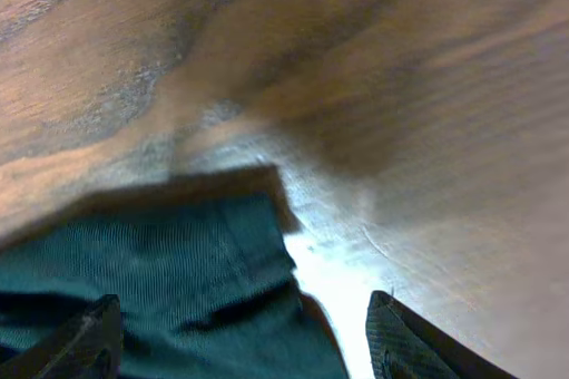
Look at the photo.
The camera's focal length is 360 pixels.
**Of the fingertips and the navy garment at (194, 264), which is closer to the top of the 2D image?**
the navy garment at (194, 264)

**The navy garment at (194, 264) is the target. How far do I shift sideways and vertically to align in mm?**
15 mm left, 3 mm up

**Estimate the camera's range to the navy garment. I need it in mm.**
113 mm

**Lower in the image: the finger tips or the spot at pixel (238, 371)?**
the spot at pixel (238, 371)

